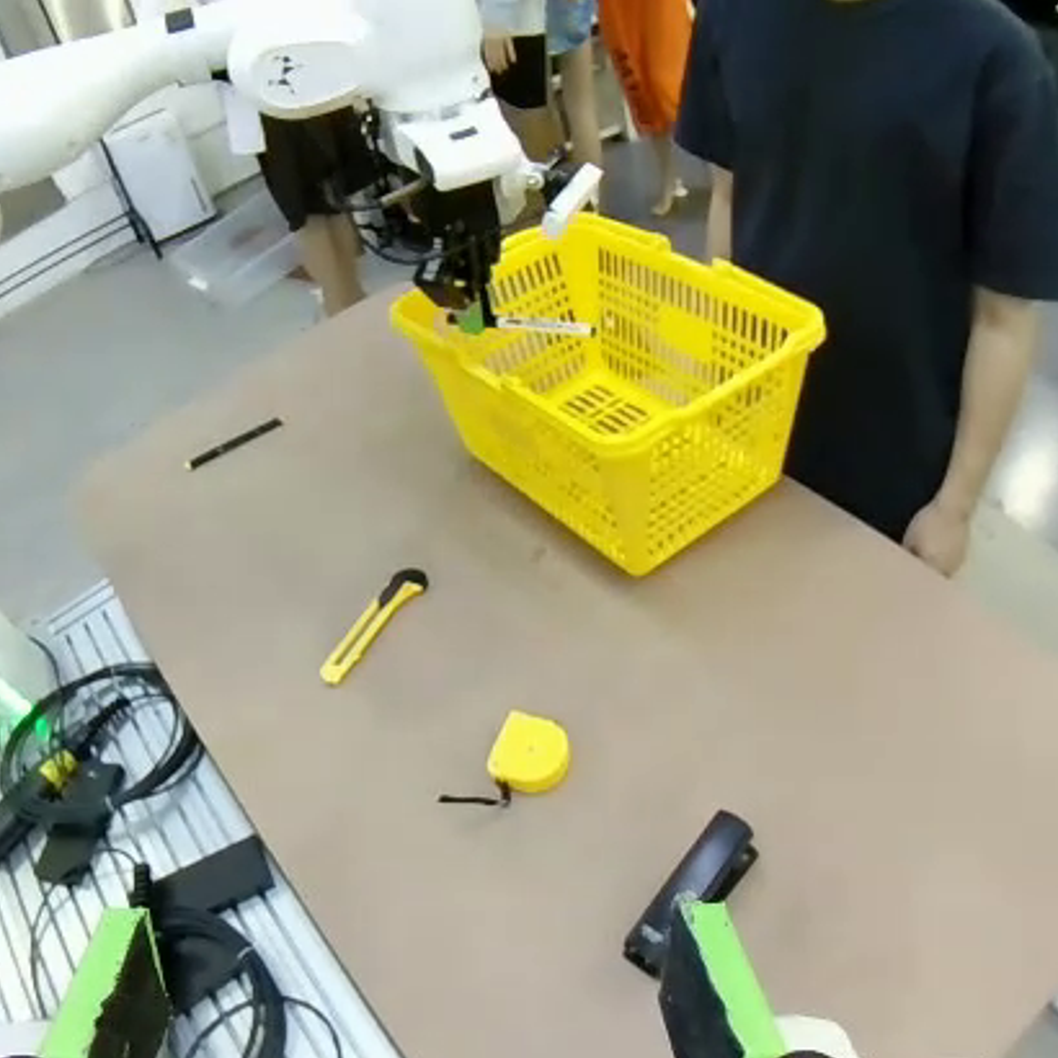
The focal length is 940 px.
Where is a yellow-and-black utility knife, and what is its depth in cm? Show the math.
Position in the image: (372, 625)
Endpoints: (323, 678), (420, 571)
Apparent size = sqrt((420 - 323)^2 + (678 - 571)^2) = 144 px
Actual size: about 14.0 cm
Distance = focal length * actual size / apparent size = 940 * 14.0 / 144 = 91.4 cm
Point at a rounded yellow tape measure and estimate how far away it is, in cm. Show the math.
Position in the image: (530, 752)
Endpoints: (493, 742), (569, 767)
Apparent size = sqrt((569 - 493)^2 + (767 - 742)^2) = 80 px
Actual size: about 6.3 cm
Distance = focal length * actual size / apparent size = 940 * 6.3 / 80 = 74.0 cm
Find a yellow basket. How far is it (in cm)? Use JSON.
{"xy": [713, 437], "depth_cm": 71.7}
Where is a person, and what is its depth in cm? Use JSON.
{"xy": [881, 179], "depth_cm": 71.2}
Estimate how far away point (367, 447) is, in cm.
105.9
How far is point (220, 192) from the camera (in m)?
4.133
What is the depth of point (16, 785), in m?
1.005
